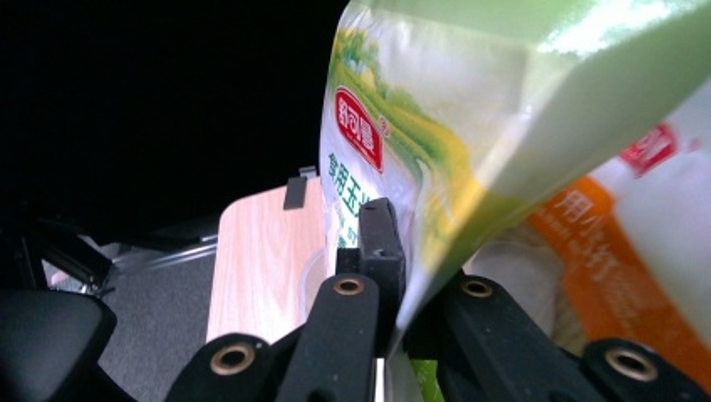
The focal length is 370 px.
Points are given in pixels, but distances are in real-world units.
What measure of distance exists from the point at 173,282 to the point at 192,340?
0.240 metres

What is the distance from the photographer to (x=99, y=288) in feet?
4.010

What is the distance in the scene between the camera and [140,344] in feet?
3.523

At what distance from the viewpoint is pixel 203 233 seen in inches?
51.64

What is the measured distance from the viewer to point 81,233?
1.111 m

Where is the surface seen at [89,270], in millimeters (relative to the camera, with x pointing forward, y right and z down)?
(1183, -868, 228)

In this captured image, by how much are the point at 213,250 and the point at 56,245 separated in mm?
445

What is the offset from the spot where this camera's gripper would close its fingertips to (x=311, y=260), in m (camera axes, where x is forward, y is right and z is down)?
(0.219, -0.049, 0.047)

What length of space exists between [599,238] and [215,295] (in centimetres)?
30.0

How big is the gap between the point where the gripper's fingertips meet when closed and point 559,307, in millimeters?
100

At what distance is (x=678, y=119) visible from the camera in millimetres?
132

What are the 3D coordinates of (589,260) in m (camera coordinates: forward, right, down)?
(0.149, 0.096, 0.024)

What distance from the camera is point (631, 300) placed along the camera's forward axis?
0.400ft

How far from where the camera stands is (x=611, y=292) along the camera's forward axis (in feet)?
0.432

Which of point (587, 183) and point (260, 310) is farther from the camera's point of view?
point (260, 310)

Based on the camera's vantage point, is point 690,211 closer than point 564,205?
Yes

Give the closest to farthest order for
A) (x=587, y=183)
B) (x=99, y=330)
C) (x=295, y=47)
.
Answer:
(x=587, y=183) → (x=99, y=330) → (x=295, y=47)

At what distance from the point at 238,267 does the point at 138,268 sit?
3.750 feet

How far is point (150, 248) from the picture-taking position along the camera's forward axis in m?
1.247

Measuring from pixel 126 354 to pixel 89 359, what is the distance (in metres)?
0.976

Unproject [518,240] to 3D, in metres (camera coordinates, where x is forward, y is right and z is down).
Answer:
(0.196, 0.088, 0.021)

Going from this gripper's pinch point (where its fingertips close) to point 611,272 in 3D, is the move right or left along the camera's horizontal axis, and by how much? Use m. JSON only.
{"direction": "right", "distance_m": 0.086}

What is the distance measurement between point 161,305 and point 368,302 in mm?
1287

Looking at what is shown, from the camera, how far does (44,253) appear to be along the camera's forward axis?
41.71 inches

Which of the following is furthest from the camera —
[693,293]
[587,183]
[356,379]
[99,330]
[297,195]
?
[297,195]

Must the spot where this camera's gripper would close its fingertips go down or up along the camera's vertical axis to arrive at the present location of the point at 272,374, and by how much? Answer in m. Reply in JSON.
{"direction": "down", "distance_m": 0.020}

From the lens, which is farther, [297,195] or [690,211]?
[297,195]
